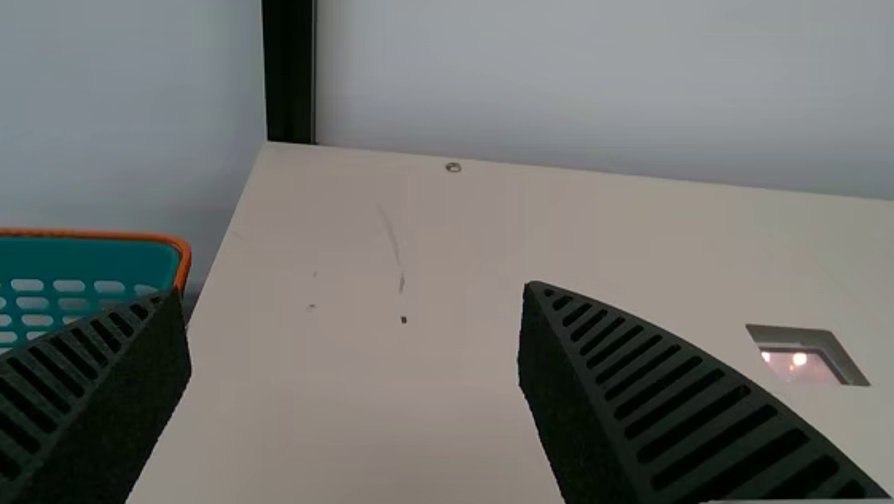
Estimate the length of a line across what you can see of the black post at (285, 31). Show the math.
Physical size ≈ 4.2 cm
Opposite edges: (263, 31), (316, 31)
Apparent size = 316 - 263 = 53 px
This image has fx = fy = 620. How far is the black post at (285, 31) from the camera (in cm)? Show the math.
Distance = focal length · physical size / apparent size = 620 · 4.2 / 53 = 49.1 cm
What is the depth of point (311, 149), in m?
0.550
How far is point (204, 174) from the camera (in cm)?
62.8
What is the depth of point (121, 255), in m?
0.513
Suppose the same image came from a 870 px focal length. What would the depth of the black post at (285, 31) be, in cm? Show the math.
Distance = focal length · physical size / apparent size = 870 · 4.2 / 53 = 68.9 cm
